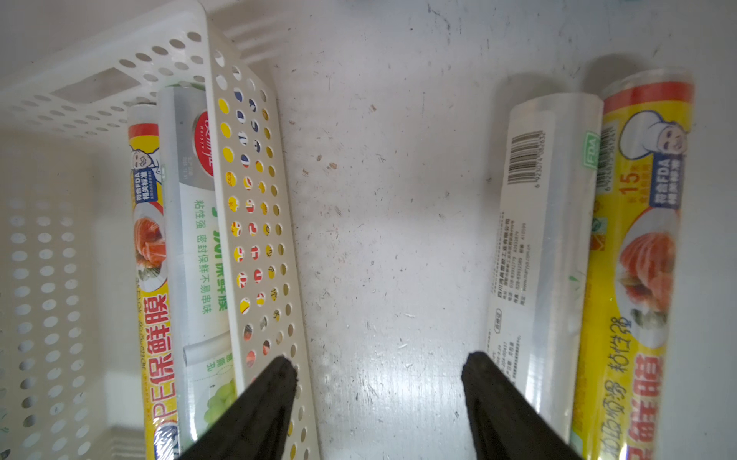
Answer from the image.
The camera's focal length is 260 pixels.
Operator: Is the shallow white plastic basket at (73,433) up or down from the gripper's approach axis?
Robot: down
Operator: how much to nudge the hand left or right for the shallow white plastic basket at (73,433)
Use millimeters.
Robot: left 285 mm
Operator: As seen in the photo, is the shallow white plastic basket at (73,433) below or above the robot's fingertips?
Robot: below
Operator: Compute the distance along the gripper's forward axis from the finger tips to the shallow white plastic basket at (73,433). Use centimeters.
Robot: 7.2 cm
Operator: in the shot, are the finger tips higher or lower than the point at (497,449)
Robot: higher
